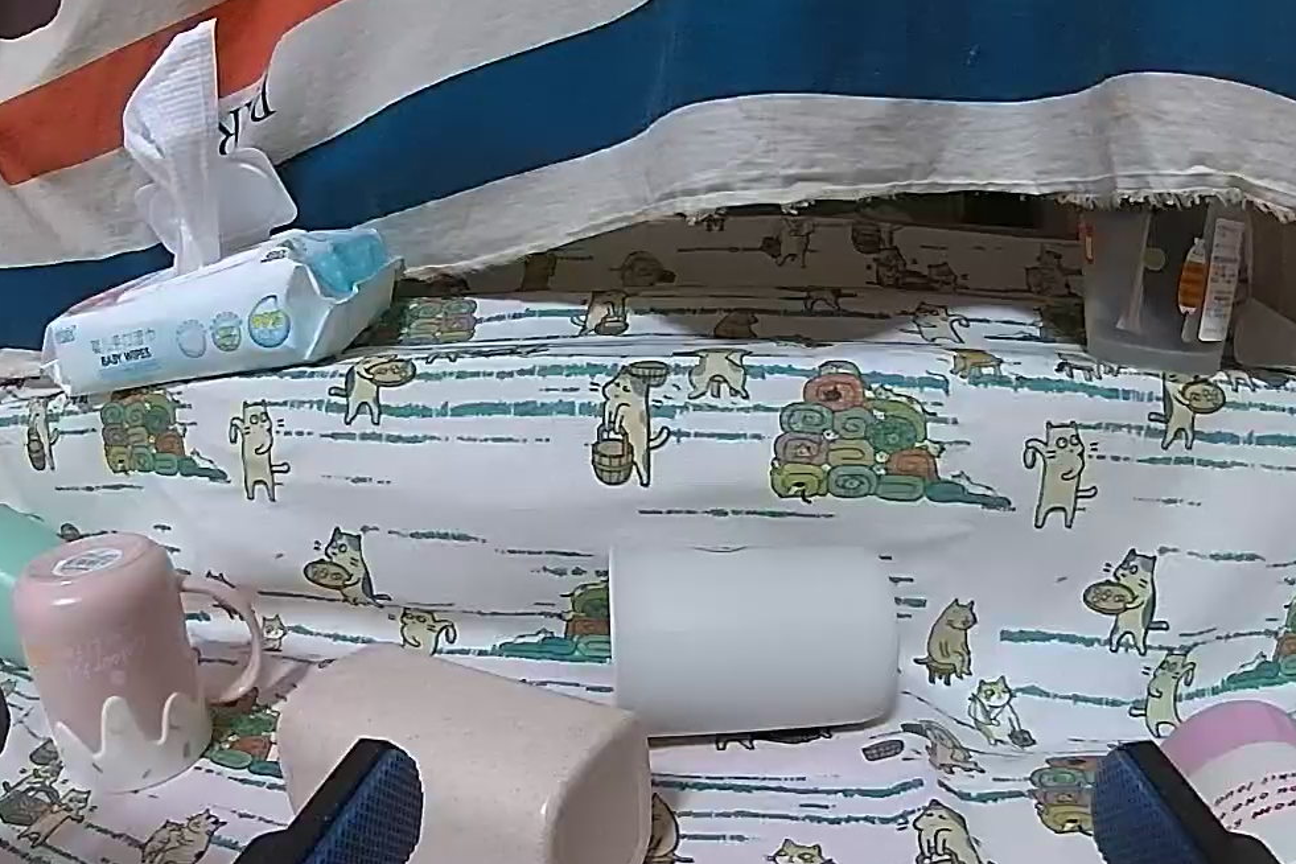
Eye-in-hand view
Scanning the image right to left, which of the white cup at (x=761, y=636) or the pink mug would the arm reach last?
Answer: the pink mug
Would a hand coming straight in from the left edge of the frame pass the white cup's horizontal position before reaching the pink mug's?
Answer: no
